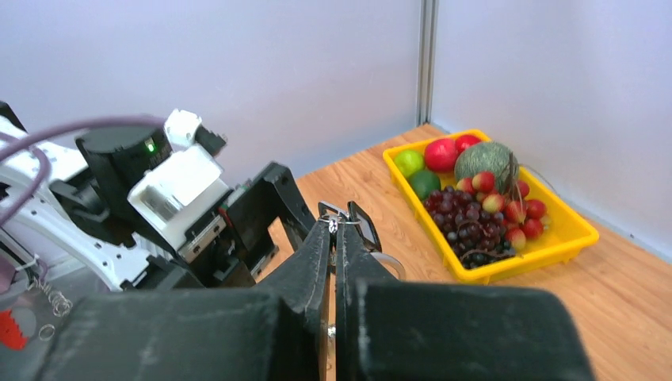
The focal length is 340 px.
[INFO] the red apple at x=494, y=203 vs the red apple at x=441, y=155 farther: red apple at x=441, y=155
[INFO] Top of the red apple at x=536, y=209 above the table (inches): 2.8
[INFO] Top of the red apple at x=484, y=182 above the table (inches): 4.6
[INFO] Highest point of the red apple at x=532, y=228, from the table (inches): 1.9
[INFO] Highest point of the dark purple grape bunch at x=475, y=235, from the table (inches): 4.0
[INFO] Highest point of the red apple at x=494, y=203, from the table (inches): 3.7
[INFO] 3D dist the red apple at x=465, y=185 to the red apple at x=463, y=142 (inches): 6.5
